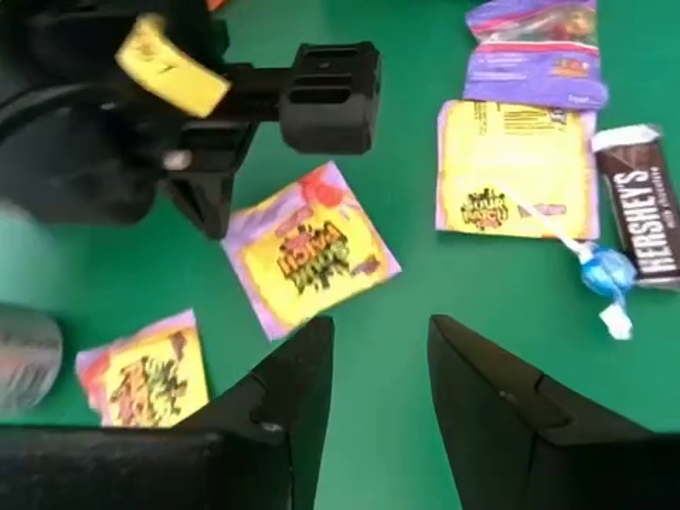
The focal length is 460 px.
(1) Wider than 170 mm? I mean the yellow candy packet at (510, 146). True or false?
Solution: false
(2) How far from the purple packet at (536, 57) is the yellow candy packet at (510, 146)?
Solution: about 58 mm
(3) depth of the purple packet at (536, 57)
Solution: about 247 mm
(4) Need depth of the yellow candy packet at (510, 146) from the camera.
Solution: about 233 mm
